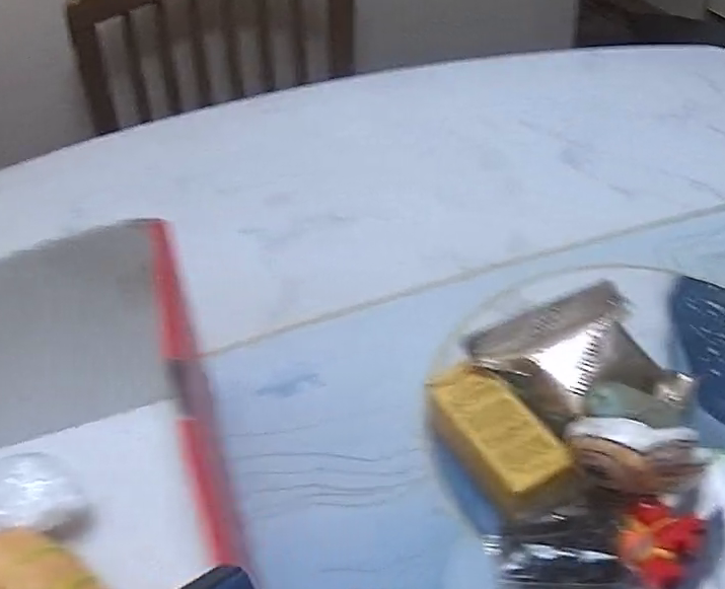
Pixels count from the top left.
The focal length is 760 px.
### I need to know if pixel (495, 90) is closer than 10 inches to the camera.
no

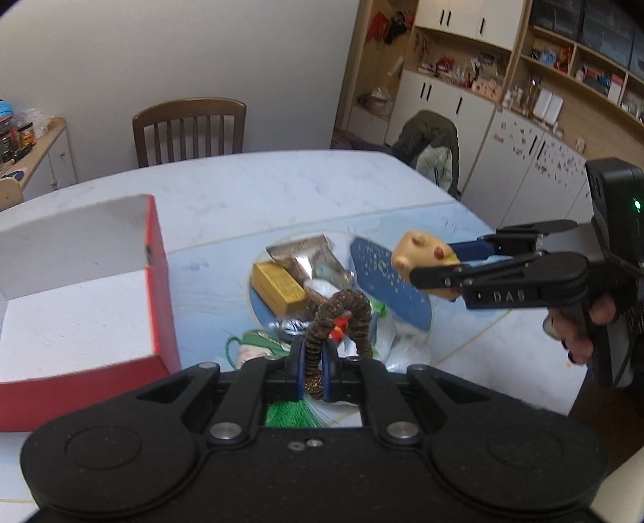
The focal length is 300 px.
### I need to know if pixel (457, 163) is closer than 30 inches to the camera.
no

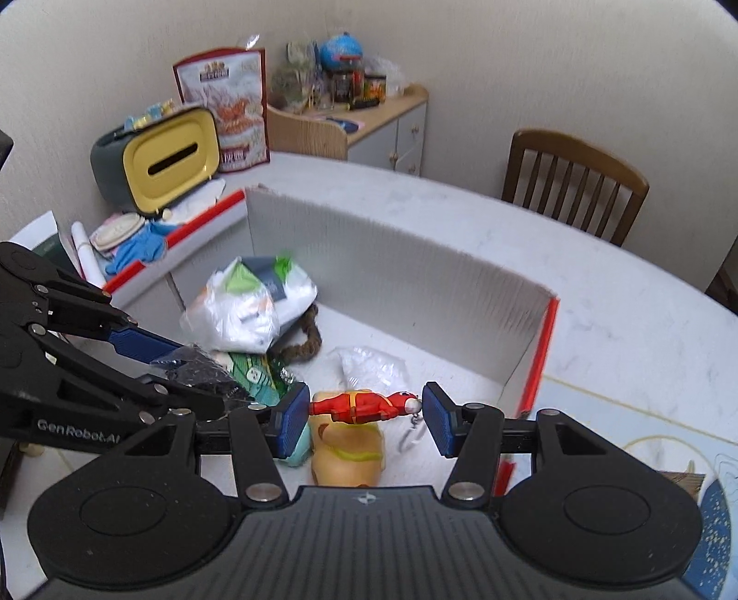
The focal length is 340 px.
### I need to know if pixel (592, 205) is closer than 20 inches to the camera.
no

